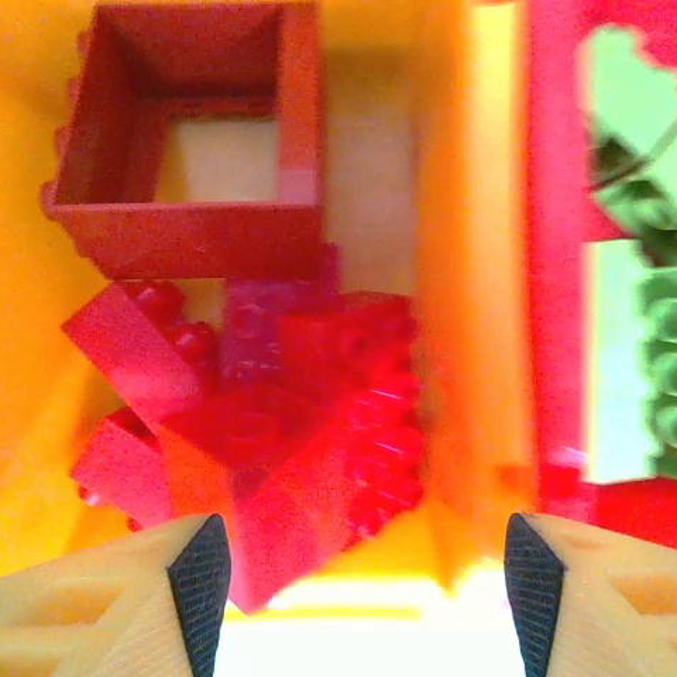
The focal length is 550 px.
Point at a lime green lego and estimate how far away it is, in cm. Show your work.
Location: (672, 412)
Endpoints: (673, 476), (675, 266)
Apparent span = √((675 - 673)² + (476 - 266)²) = 210 px
Actual span ≈ 6.1 cm
Distance from the camera = focal length · actual span / apparent span = 550 · 6.1 / 210 = 16.0 cm
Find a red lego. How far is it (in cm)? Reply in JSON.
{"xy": [164, 64], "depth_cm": 15.1}
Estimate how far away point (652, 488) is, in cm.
16.5
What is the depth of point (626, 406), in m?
0.14
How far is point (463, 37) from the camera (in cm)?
9.7
